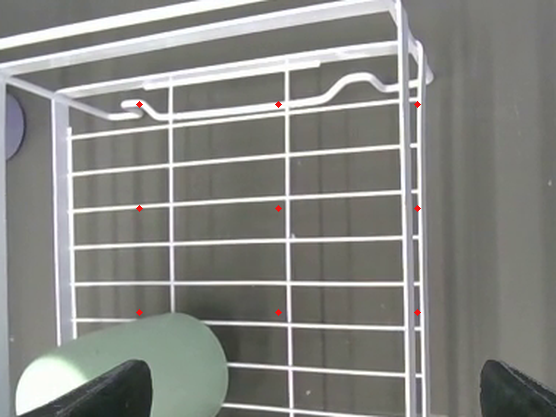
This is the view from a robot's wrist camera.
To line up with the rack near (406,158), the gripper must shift right.
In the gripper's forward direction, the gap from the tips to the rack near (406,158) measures 14 centimeters.
